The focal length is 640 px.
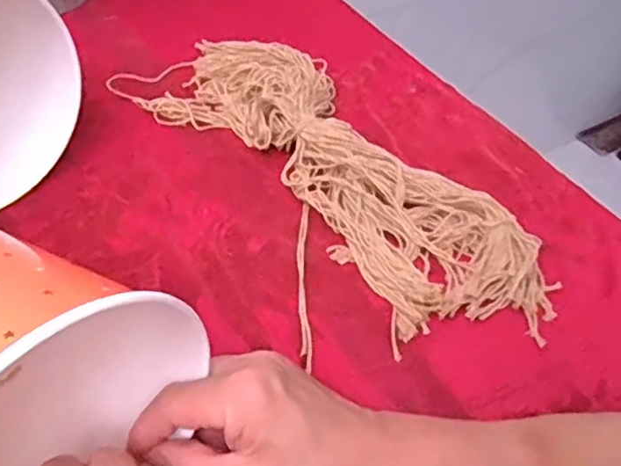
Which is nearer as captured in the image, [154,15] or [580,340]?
[580,340]

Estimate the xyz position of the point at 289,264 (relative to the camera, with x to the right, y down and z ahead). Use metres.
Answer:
(-0.015, 0.022, 0.444)

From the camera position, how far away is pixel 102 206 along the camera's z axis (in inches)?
18.24

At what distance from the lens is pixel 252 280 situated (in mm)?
433

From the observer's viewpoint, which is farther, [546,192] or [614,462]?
[546,192]

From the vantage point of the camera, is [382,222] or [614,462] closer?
[614,462]

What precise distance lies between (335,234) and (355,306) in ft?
0.20

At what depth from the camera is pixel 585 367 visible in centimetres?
40.8

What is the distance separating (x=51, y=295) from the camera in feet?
0.77

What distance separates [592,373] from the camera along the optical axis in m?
0.41

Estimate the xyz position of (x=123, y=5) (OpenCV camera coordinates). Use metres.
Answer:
(-0.192, -0.233, 0.658)

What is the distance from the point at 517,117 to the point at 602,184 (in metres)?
0.33

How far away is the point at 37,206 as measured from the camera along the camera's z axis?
17.82 inches

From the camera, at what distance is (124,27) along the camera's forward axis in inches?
24.99

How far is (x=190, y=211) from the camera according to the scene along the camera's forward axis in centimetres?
47.3

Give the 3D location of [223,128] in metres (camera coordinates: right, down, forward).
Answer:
(-0.072, -0.087, 0.533)

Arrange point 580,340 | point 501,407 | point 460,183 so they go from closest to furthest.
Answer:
point 501,407 → point 580,340 → point 460,183

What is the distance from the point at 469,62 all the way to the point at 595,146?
17.45 inches

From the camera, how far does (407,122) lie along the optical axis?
1.844 ft

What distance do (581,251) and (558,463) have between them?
0.702ft

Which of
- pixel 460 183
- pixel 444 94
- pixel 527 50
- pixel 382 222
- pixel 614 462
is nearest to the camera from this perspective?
pixel 614 462

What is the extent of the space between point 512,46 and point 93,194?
160.0 centimetres

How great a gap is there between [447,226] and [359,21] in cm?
30.8
